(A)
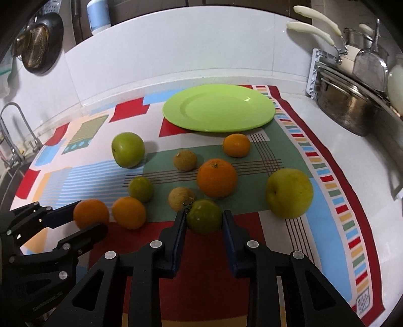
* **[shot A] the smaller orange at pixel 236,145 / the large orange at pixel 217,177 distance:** 62 mm
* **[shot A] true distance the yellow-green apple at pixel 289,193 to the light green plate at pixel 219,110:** 219 mm
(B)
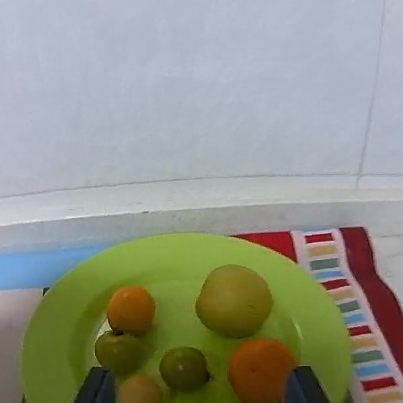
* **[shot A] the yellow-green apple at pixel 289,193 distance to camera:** 116 mm
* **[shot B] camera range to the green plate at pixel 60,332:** 273 mm
